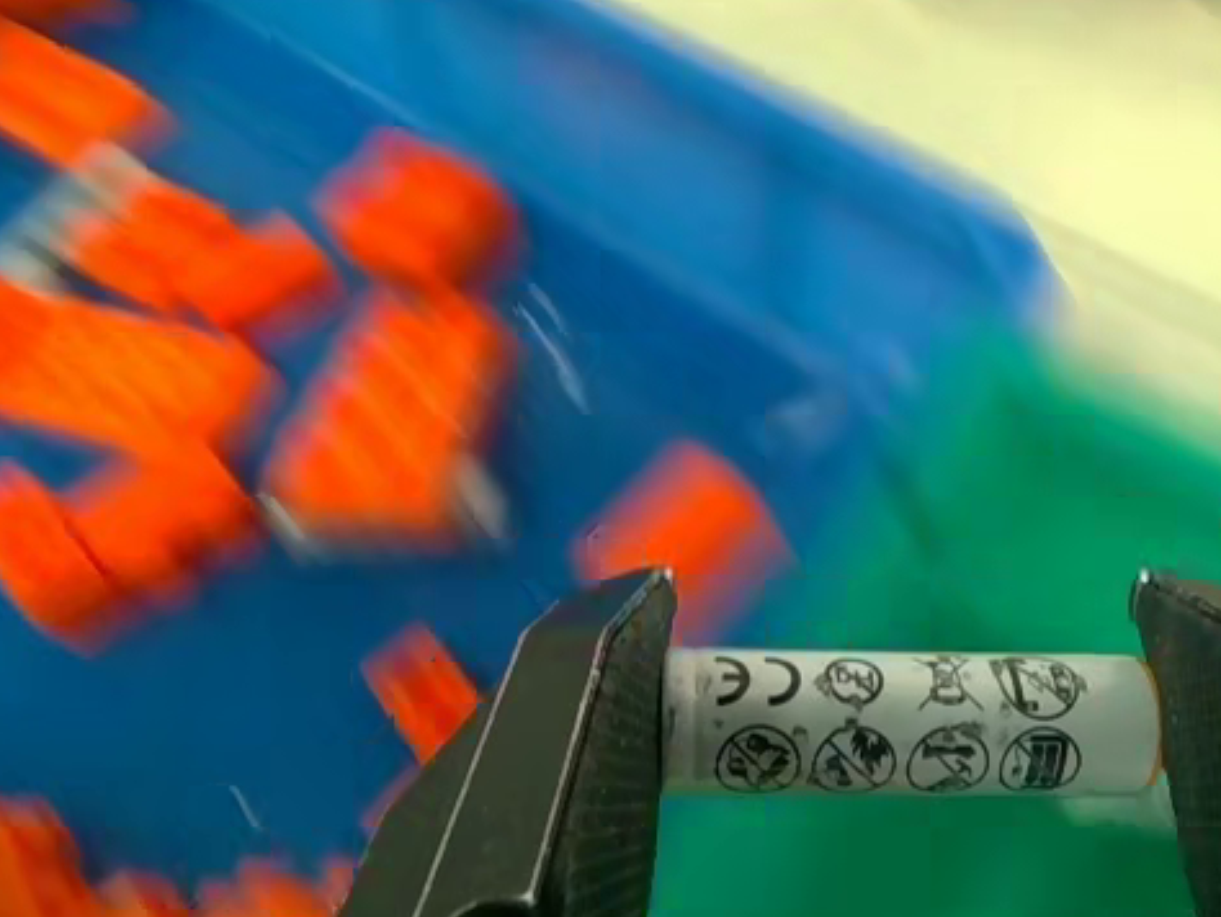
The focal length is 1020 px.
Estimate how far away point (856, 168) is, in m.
0.189
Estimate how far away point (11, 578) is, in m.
0.198
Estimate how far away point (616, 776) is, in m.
0.075
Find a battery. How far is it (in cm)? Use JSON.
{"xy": [908, 727], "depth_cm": 9.4}
